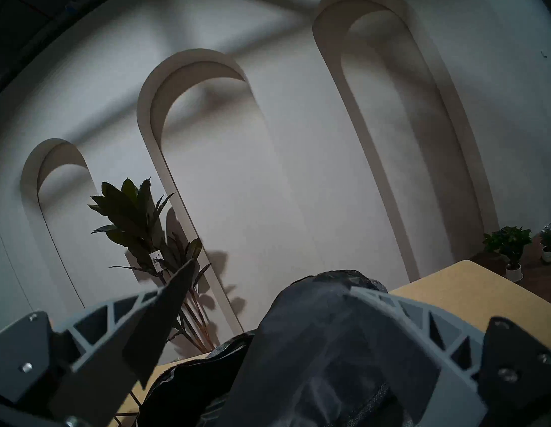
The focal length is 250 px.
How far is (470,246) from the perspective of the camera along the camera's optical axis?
1.772m

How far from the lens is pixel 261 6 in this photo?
1.456 m

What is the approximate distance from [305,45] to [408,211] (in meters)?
1.335

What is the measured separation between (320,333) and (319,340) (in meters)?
0.014

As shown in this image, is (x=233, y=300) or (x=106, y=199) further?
(x=233, y=300)

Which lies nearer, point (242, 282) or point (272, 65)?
point (272, 65)

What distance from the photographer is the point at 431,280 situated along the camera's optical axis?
0.544m

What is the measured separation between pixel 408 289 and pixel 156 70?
1892 millimetres

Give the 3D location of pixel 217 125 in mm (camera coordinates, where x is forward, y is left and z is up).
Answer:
(1727, 415, 638)

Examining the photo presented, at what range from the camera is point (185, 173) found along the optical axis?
5.804ft

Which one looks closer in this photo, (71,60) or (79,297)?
(71,60)

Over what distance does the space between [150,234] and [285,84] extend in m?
1.271

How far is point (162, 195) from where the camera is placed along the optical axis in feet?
5.187

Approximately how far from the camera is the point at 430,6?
55.53 inches

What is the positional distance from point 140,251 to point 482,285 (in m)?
1.569

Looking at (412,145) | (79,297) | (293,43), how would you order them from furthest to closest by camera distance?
1. (79,297)
2. (412,145)
3. (293,43)

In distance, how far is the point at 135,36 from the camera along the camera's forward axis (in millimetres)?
1483

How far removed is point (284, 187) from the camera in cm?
175.8

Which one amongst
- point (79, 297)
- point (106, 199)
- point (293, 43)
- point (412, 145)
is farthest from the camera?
point (79, 297)

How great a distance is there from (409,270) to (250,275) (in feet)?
3.993

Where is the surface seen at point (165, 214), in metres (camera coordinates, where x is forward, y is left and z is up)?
(1.590, 0.738, -0.003)

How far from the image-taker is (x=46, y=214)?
180.4 centimetres

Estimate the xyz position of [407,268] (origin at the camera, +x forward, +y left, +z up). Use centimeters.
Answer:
(180.4, -101.1, -41.8)
